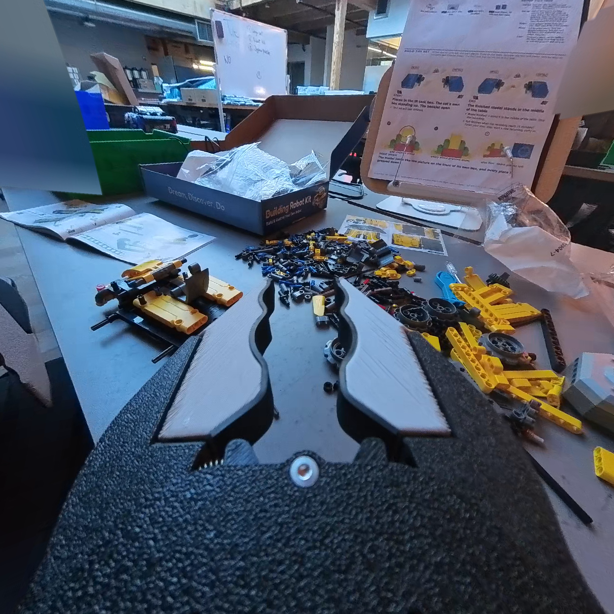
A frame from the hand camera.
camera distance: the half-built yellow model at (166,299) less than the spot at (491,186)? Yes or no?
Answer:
yes
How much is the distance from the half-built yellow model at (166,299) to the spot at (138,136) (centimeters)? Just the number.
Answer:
73.4
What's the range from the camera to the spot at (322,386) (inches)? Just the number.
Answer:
8.5
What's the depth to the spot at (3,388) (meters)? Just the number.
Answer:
0.289
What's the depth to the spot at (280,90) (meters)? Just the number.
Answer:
3.030
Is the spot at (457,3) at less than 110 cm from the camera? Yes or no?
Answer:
yes
